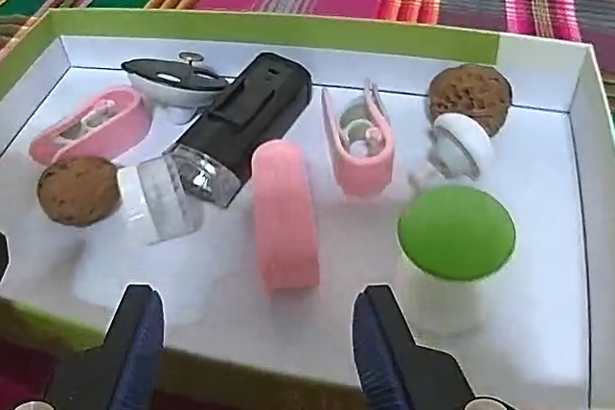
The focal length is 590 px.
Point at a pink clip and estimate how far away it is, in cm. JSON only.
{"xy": [110, 123], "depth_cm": 22.5}
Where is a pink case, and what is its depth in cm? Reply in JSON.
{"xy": [281, 183], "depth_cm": 18.2}
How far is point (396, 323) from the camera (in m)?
0.10
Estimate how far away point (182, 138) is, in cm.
20.8
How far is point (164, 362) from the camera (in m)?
0.14
